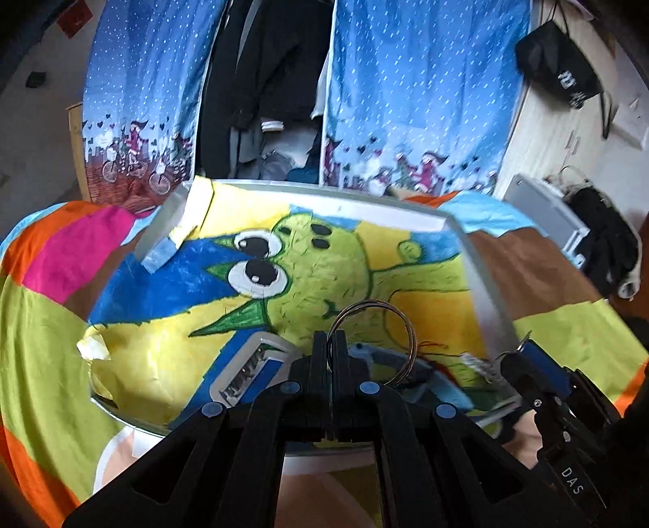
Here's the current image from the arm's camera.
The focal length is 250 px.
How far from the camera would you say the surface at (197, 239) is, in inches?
9.2 inches
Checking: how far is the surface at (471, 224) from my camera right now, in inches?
14.3 inches
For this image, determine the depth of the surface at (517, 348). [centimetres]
13.6 centimetres
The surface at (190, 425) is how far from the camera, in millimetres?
56 millimetres
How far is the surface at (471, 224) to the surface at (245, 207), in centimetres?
35.0 centimetres
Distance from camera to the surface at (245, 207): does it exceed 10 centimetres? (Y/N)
Y
